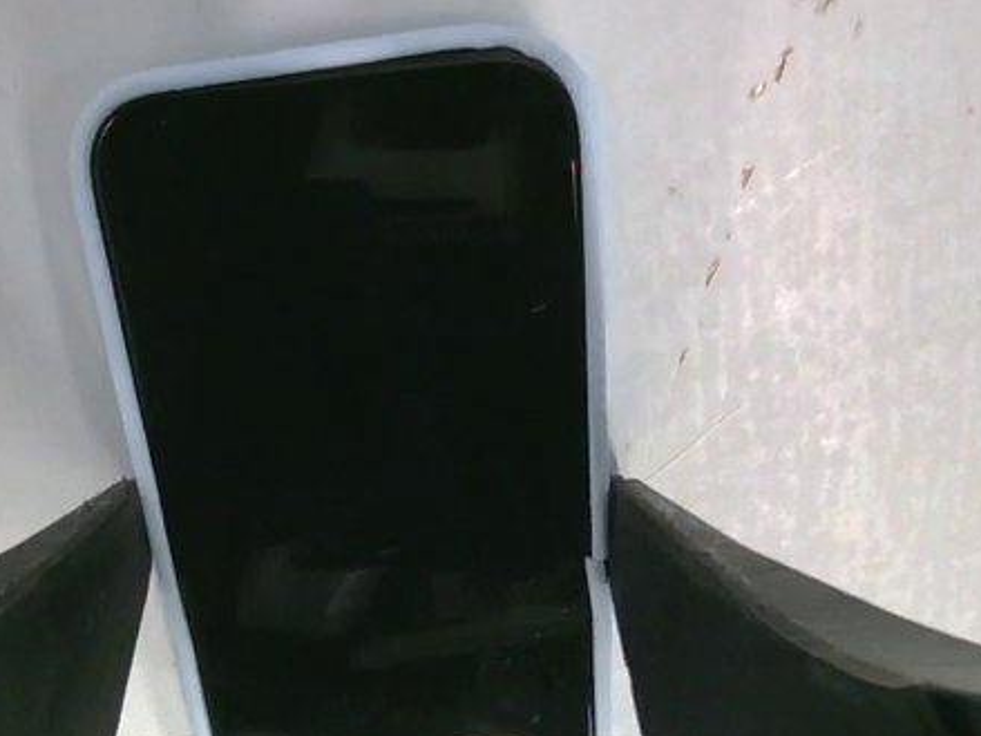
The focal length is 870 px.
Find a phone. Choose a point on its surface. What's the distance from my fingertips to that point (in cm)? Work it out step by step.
Where the fingertips would meet: pixel (376, 488), depth ≈ 14.9 cm
Phone: pixel (340, 249), depth ≈ 13.2 cm
Forward = object depth - fingertip depth = 13.2 - 14.9 = -1.7 cm
Right of the fingertips ≈ -0.5 cm
Down from the fingertips ≈ -3.8 cm
Distance = sqrt(forward^2 + right^2 + down^2) = sqrt((-1.7)^2 + (-0.5)^2 + (-3.8)^2) = 4.2 cm
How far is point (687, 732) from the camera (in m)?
0.12
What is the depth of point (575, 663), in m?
0.15
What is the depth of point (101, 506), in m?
0.13
